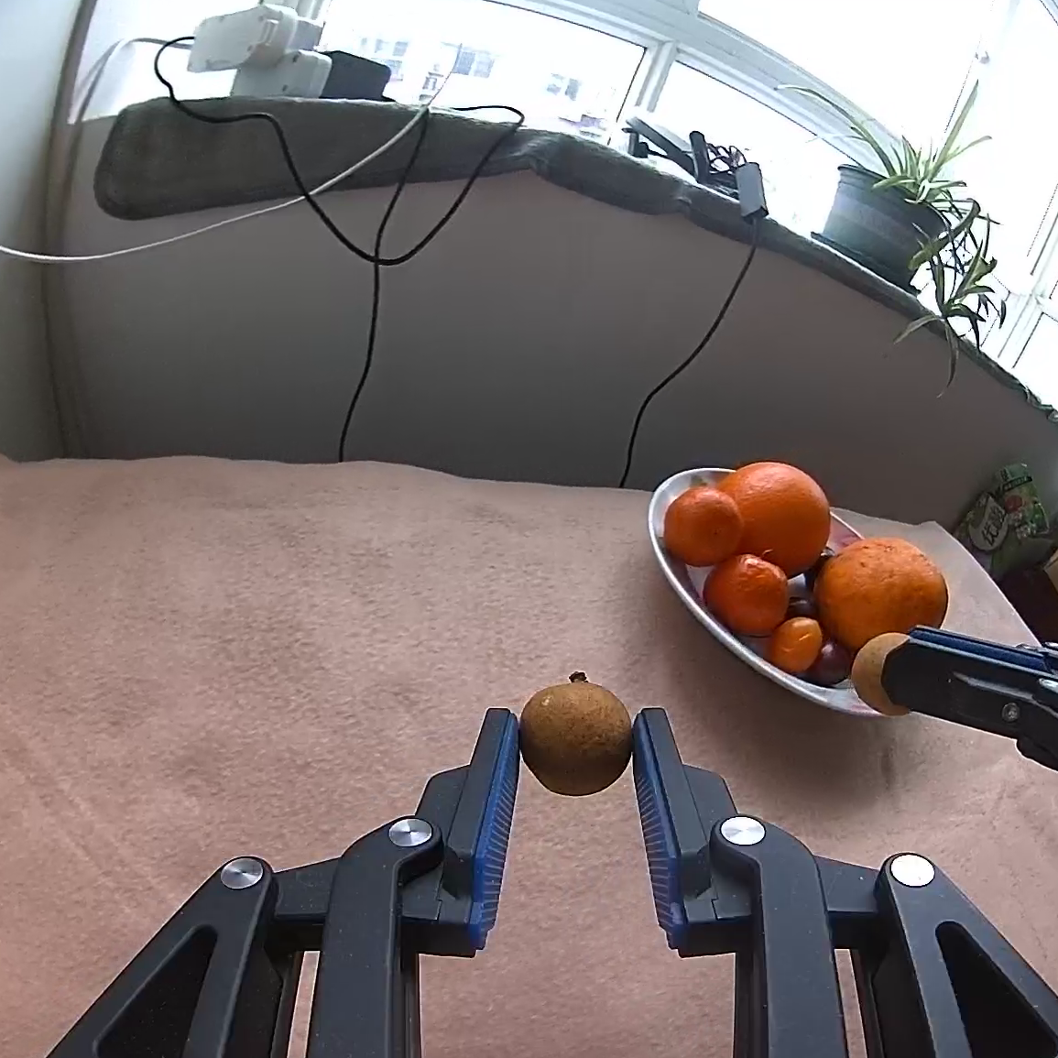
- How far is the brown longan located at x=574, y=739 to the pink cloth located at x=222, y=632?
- 149 millimetres.
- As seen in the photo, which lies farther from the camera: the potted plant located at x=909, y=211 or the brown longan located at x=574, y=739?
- The potted plant.
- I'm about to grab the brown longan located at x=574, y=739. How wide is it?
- 25 millimetres.
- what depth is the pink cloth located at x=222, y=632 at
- 181 millimetres.
